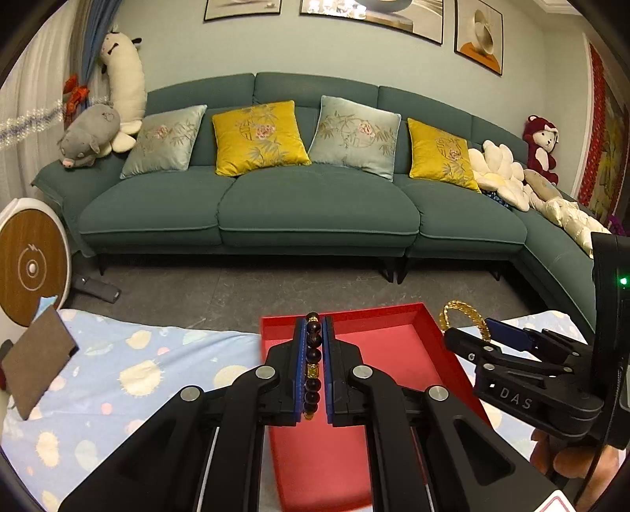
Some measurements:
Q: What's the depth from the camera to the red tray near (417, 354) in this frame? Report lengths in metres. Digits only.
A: 0.320
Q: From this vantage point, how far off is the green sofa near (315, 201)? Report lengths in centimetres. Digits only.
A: 78.3
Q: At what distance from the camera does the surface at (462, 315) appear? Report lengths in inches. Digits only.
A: 36.0
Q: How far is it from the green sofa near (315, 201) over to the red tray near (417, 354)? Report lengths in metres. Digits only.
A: 0.594
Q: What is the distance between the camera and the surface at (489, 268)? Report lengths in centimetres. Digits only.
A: 121.0
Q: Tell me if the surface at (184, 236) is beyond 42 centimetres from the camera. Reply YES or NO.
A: YES
